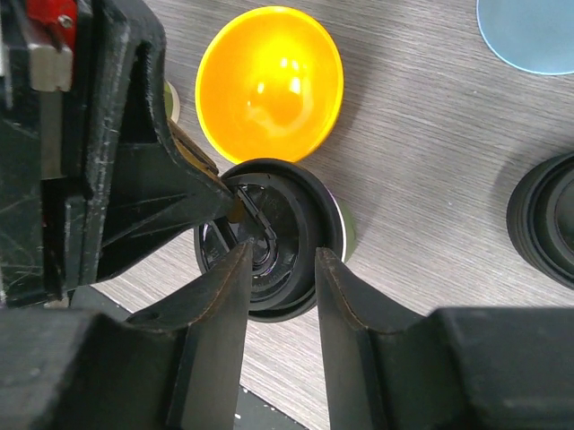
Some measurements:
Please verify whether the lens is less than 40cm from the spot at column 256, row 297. Yes.
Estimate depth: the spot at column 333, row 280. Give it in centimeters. 10.3
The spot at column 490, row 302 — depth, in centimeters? 25.8
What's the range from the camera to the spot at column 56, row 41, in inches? 2.6
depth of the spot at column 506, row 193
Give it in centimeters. 25.0
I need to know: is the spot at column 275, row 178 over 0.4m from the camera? No.
